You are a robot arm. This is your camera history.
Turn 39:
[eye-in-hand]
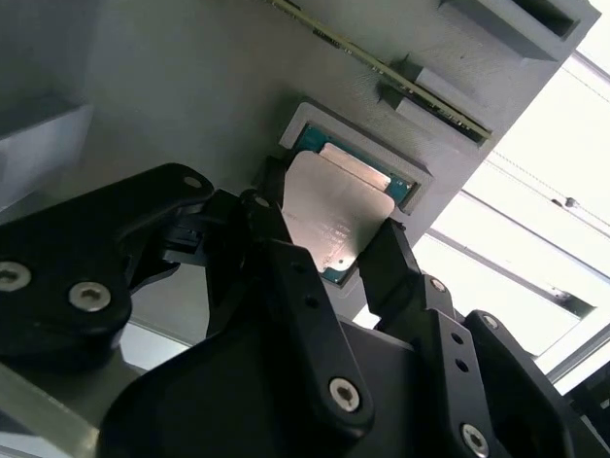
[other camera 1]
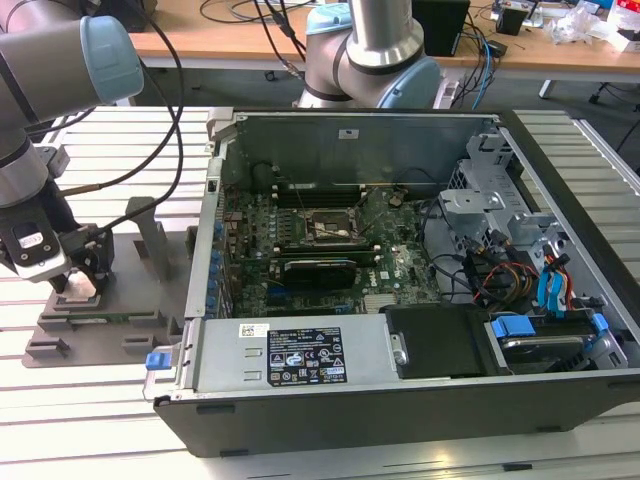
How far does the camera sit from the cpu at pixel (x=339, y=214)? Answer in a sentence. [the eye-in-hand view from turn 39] The cpu at pixel (x=339, y=214) has a depth from the camera of 144 millimeters.
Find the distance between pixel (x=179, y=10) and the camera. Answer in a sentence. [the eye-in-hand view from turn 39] The camera sees pixel (x=179, y=10) at a depth of 128 millimeters.
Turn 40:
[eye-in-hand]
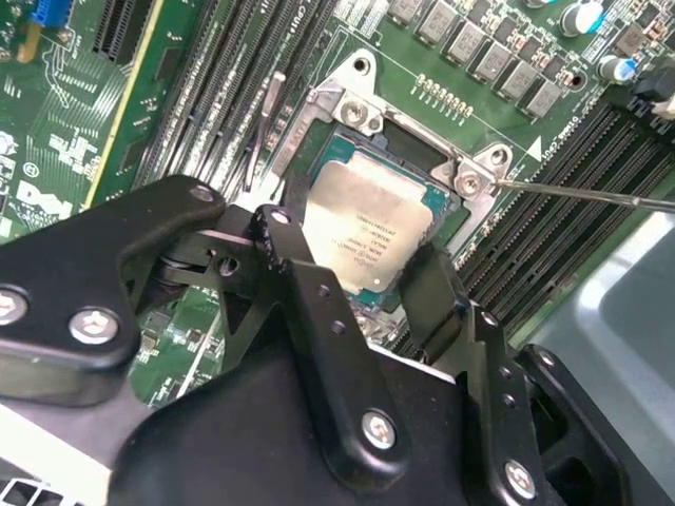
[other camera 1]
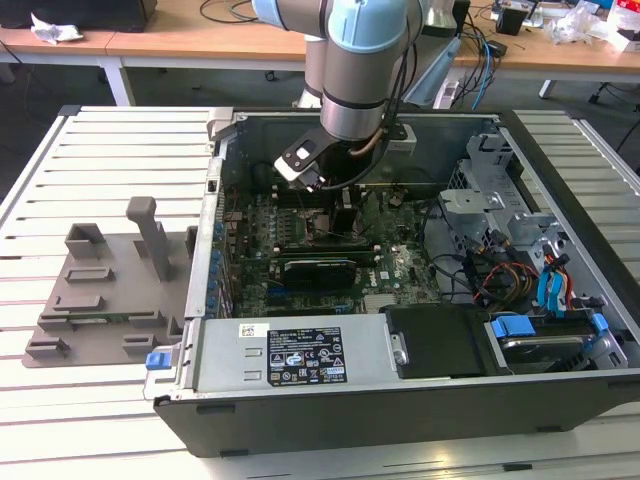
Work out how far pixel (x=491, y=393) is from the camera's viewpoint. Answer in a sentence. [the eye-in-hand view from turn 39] Pixel (x=491, y=393) sits 98 millimeters from the camera.
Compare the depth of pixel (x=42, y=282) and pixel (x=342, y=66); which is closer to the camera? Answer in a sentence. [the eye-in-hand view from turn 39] Between pixel (x=342, y=66) and pixel (x=42, y=282), the nearer to the camera turns out to be pixel (x=42, y=282).
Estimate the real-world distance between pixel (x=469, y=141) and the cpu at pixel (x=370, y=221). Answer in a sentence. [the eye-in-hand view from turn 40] The actual distance between pixel (x=469, y=141) and the cpu at pixel (x=370, y=221) is close to 44 millimeters.
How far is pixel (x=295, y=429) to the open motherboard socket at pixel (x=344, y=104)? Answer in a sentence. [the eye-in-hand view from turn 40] Pixel (x=295, y=429) and the open motherboard socket at pixel (x=344, y=104) sit about 101 millimeters from each other.
